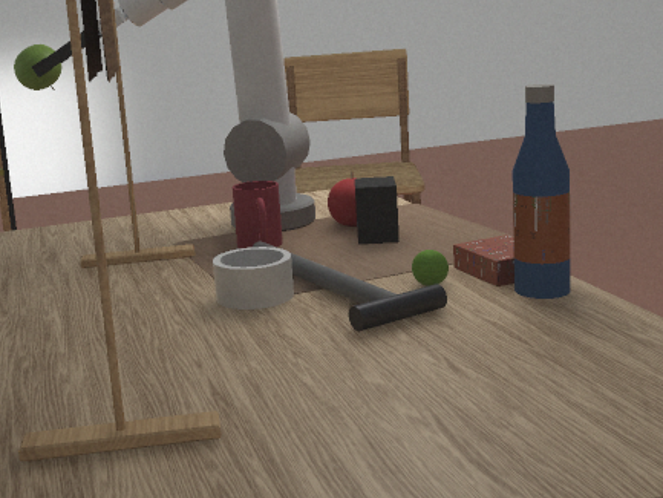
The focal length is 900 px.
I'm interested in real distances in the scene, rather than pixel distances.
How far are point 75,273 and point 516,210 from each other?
594 millimetres

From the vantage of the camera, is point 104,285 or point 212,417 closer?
point 104,285

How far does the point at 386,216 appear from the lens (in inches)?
49.70

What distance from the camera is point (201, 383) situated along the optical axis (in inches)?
33.01

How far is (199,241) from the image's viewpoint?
52.80 inches

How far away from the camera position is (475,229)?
4.332 feet

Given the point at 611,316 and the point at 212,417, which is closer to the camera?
the point at 212,417

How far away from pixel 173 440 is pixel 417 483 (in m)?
0.197

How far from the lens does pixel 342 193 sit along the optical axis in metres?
1.339

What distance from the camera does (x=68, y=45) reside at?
1407 mm

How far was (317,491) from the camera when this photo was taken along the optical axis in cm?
65.1

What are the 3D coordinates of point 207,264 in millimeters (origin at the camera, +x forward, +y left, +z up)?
(1219, 169, -21)

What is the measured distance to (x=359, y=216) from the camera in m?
1.263

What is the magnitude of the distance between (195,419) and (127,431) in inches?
2.18

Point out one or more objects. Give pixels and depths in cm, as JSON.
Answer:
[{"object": "mug", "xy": [258, 213], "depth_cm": 125.8}, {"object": "bottle", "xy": [541, 203], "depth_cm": 99.1}, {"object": "hammer", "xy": [360, 291], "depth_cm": 101.0}]

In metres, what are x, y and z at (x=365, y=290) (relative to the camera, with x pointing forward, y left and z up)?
(1.005, -0.037, -0.045)

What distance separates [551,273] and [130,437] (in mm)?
513
